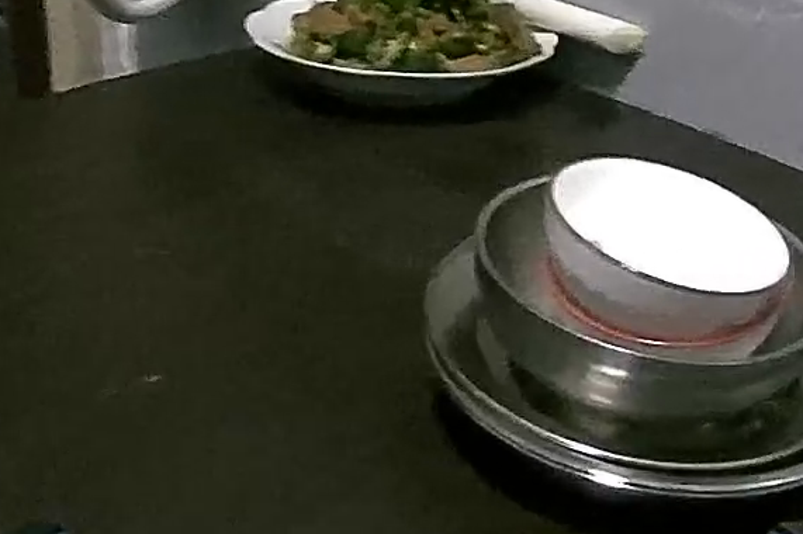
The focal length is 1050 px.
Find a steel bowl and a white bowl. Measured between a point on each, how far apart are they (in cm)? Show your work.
Steel bowl: pixel (620, 380), depth ~ 31.7 cm
White bowl: pixel (660, 253), depth ~ 33.4 cm
Offset in the image plane ~ 4.2 cm
Depth offset = 33.4 - 31.7 = 1.7 cm
Distance = sqrt(offset in the image plane**2 + depth offset**2) = sqrt(4.2**2 + 1.7**2) = 4.5 cm
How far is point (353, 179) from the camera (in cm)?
54.5
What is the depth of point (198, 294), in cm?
43.5
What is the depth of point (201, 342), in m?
0.404
